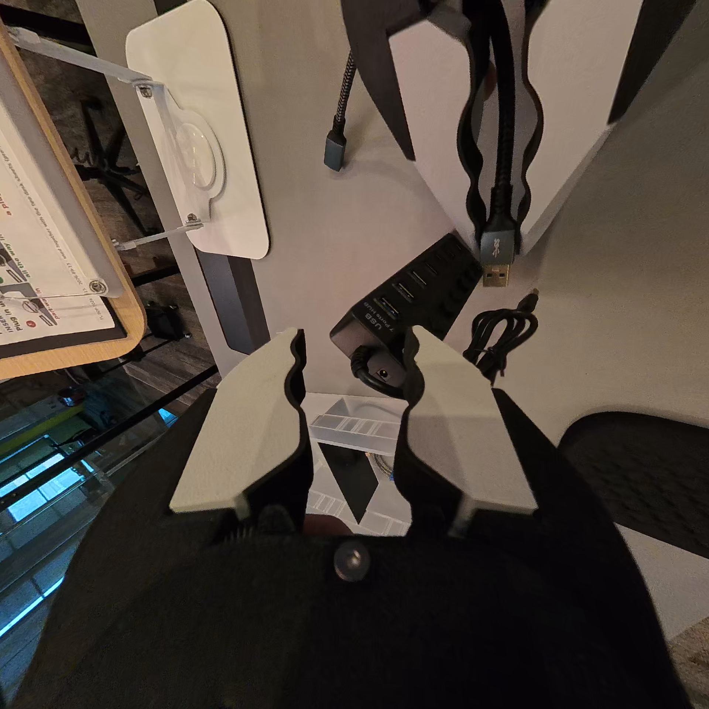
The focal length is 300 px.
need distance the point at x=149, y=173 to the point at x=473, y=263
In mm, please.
466 mm
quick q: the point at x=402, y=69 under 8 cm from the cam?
No
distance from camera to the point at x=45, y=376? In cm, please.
381.6 cm
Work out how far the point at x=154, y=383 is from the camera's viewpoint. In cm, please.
339.6 cm
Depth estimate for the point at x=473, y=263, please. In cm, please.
22.5 cm
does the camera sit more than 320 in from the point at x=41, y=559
No
